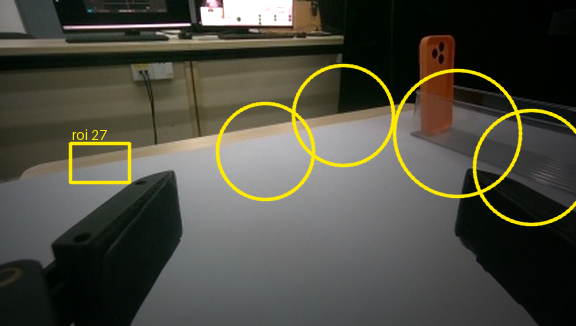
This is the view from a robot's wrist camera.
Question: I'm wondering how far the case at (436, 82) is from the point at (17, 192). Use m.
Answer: ~0.581 m.

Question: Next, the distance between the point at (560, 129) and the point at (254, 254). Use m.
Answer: ~0.356 m.

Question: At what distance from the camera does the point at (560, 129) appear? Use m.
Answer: ~0.324 m.

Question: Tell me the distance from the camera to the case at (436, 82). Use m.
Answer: ~0.473 m.

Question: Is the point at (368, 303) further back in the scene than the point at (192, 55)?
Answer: No.

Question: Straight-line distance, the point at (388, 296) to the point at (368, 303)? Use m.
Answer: ~0.016 m.

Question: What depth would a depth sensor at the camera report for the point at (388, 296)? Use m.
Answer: ~0.206 m.

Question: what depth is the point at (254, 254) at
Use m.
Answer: ~0.243 m.

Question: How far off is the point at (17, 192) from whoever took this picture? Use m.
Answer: ~0.322 m.

